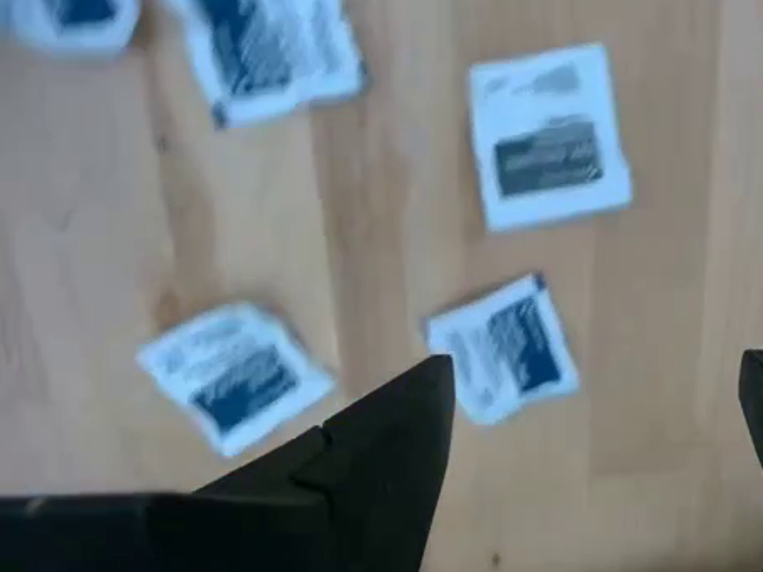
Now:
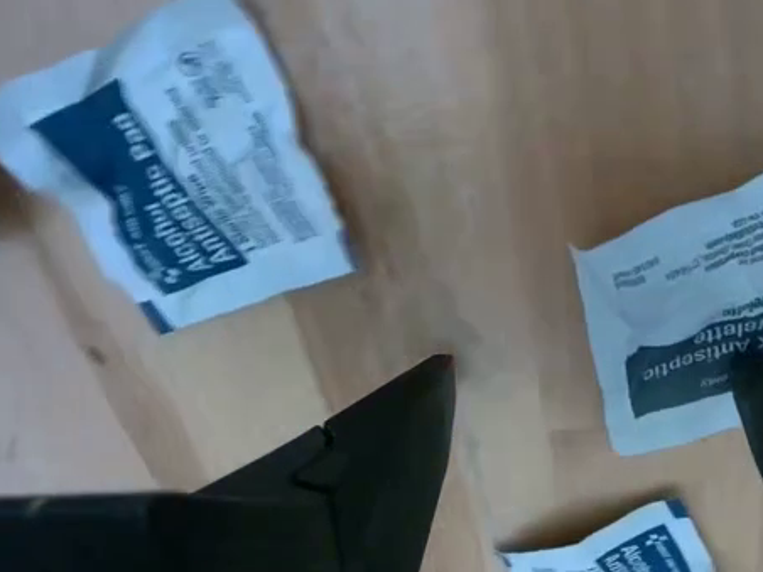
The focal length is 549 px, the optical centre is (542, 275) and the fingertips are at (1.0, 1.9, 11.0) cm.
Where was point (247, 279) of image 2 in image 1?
[289, 91]
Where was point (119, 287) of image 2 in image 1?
[201, 90]
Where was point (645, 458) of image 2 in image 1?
[512, 236]
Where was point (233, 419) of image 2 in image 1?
[252, 203]
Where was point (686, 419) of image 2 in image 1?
[533, 201]
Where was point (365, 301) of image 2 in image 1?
[360, 117]
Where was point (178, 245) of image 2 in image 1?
[250, 65]
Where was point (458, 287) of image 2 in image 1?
[415, 111]
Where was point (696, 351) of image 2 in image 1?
[537, 151]
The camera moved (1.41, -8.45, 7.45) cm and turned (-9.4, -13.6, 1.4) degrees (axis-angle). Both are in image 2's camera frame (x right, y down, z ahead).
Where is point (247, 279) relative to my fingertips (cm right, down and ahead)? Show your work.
Same point in image 1: (289, 91)
Lens distortion: small
With the camera's turn undone = (289, 91) rotated by (9.4, 13.6, -1.4) degrees = (417, 8)
Parallax in y = 8 − 279 = -271 px
Pixels from centre = 8 − 275 = -267 px
Depth = (focal length × move down − pixels from centre × move ahead) / parallax = (549 × (-8.45) − (-267) × 7.45) / (-271) = (-4639.05 − (-1989.15)) / (-271) = -2649.9 / (-271) = 9.8 cm
Right of the camera = (x − centre x) × depth / focal length = (247 − 542) × 9.8 / 549 = -5.3 cm
Down from the camera = (y − centre y) × depth / focal length = (279 − 275) × 9.8 / 549 = 0.1 cm
Offset = (right, down, depth) − fingertips = (-5.3, 0.1, 9.8) − (1.0, 1.9, 11.0) = (-6.3, -1.8, -1.2) cm
Is that point where the fingertips would close? no
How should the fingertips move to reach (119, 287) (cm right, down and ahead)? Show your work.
Same point in image 1: (201, 90)
Lens distortion: small
With the camera's turn undone = (201, 90) rotated by (9.4, 13.6, -1.4) degrees = (340, 17)
Parallax in y = 17 − 287 = -270 px
Pixels from centre = 17 − 275 = -258 px
Depth = (focal length × move down − pixels from centre × move ahead) / parallax = (549 × (-8.45) − (-258) × 7.45) / (-270) = (-4639.05 − (-1922.1)) / (-270) = -2716.95 / (-270) = 10.1 cm
Right of the camera = (x − centre x) × depth / focal length = (119 − 542) × 10.1 / 549 = -7.8 cm
Down from the camera = (y − centre y) × depth / focal length = (287 − 275) × 10.1 / 549 = 0.2 cm
Offset = (right, down, depth) − fingertips = (-7.8, 0.2, 10.1) − (1.0, 1.9, 11.0) = (-8.8, -1.7, -0.9) cm
Is that point where the fingertips would close? no
